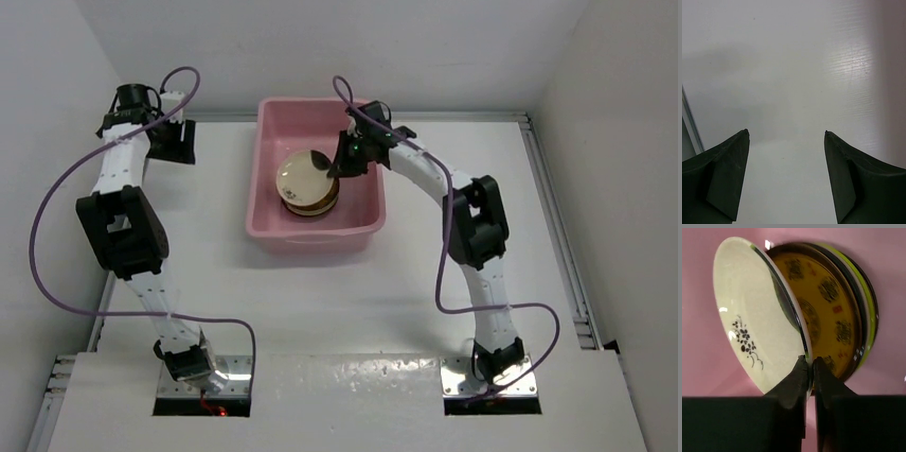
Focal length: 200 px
### Which side would I find the mustard-yellow patterned plate at pixel (x=827, y=318) on relative to my fingers, left or right?
right

### What is the projected distance from the fingertips to the mustard-yellow patterned plate at pixel (x=827, y=318) along the approach direction? No need to be exact.
5 centimeters

